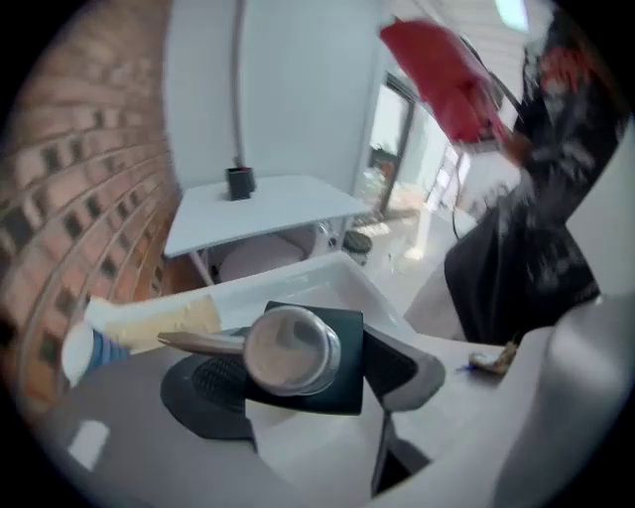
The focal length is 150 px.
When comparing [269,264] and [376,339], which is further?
[269,264]

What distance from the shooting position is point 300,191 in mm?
724

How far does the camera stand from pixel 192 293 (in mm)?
197

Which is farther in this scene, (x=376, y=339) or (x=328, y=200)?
(x=328, y=200)

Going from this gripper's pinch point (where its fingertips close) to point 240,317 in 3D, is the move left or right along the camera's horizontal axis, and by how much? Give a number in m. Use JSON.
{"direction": "left", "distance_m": 0.135}

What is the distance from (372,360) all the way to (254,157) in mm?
1054

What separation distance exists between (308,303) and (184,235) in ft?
1.42

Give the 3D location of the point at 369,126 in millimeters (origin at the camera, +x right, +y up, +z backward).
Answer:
(397, 1032, -968)

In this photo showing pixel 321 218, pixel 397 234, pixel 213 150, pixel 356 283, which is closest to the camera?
pixel 356 283

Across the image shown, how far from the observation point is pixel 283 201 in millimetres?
607

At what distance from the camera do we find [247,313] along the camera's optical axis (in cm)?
22.0

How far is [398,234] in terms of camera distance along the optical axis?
7.562 feet

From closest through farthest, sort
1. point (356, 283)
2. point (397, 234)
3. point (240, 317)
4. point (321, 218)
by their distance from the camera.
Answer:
point (240, 317) → point (356, 283) → point (321, 218) → point (397, 234)

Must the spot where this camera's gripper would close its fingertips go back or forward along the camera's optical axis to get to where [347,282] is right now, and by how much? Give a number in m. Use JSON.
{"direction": "forward", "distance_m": 0.163}

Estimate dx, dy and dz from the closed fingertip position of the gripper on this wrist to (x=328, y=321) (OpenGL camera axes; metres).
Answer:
(-0.002, 0.005, 0.010)

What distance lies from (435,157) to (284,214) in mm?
3341

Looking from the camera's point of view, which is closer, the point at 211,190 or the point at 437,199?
the point at 211,190

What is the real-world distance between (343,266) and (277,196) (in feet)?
1.68

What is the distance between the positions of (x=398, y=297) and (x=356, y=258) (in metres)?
0.62

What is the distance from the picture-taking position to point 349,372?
0.281ft

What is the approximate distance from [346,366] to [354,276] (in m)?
0.20

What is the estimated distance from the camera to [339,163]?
42.99 inches

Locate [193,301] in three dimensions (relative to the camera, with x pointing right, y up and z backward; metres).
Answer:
(-0.189, -0.071, -0.179)

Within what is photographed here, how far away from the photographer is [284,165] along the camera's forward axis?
904 mm

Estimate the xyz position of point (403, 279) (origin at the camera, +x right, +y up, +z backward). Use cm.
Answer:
(99.2, -31.0, -165.3)

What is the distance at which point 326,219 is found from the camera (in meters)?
0.56

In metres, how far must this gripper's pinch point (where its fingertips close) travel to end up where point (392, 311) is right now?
0.16
